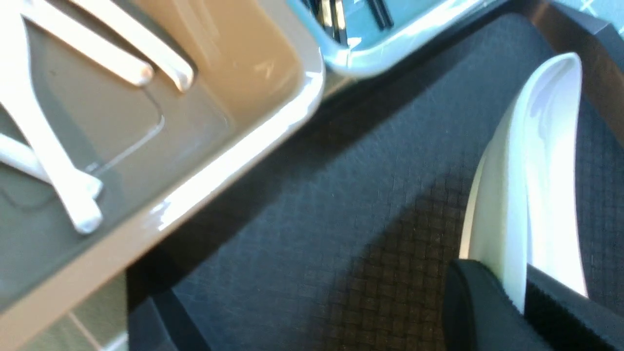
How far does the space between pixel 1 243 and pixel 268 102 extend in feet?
0.544

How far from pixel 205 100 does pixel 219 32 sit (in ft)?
0.164

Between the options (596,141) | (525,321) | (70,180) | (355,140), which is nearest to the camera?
(525,321)

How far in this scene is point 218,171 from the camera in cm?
18.2

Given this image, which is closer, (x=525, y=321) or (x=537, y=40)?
(x=525, y=321)

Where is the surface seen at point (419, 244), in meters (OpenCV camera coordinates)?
(0.072, 0.043, 0.300)

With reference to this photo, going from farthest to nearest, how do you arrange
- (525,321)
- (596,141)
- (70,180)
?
1. (596,141)
2. (70,180)
3. (525,321)

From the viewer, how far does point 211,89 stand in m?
0.290

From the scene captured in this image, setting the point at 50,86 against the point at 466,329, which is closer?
the point at 466,329

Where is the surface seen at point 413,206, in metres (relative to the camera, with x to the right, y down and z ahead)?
(0.069, 0.018, 0.306)

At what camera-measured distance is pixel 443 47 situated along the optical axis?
0.342 m

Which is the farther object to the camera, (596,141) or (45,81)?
(596,141)

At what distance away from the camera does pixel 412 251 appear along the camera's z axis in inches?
11.72

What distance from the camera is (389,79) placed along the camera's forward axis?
0.323 m

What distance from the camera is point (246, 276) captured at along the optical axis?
0.267m

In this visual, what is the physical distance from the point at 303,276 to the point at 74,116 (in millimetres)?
169

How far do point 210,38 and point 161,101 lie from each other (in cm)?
5.2

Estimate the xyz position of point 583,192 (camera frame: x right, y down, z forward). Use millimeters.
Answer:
(211, 9, 347)

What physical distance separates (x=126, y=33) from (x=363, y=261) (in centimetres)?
20.7

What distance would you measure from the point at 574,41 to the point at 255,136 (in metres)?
0.312

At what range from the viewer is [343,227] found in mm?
289

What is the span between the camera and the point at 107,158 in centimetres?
26.6

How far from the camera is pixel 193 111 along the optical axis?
284 mm
